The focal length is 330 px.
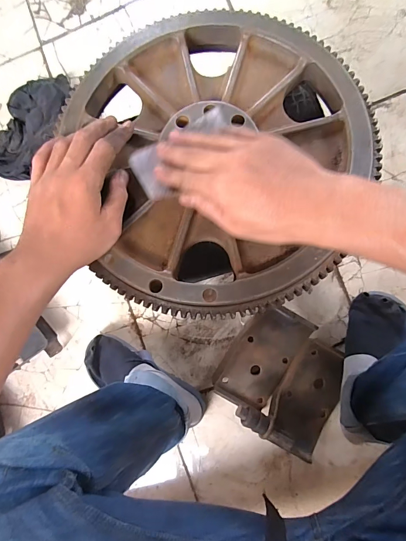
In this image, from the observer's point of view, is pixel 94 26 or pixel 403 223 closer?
pixel 403 223

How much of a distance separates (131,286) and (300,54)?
0.914ft

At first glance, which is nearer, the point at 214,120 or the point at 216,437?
the point at 214,120

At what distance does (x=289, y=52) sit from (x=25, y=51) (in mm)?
664

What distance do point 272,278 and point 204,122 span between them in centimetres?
16.3

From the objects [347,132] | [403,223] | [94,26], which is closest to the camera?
[403,223]

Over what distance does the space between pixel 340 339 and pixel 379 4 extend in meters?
0.64

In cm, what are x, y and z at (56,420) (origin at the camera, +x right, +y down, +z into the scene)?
(-15.7, 16.2, 34.9)

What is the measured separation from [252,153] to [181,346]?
46.9 cm

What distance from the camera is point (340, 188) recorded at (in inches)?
9.45

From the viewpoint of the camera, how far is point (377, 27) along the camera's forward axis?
657 millimetres

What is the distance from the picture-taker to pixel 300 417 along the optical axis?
0.60 metres

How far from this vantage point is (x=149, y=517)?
0.30 metres

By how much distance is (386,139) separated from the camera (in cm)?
64.1

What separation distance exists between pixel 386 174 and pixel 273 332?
0.37 metres

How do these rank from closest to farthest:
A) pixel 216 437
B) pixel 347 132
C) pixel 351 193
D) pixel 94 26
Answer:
1. pixel 351 193
2. pixel 347 132
3. pixel 216 437
4. pixel 94 26

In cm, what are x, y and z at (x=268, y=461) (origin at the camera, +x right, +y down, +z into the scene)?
(12.4, 36.2, 61.8)

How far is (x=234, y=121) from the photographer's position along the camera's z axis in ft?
1.08

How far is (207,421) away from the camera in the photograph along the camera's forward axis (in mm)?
642

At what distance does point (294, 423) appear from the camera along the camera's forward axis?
0.60 meters

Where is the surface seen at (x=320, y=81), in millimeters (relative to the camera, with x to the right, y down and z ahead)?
(116, -186, 339)

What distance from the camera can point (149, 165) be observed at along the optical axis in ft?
1.06

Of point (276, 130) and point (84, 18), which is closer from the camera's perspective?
point (276, 130)
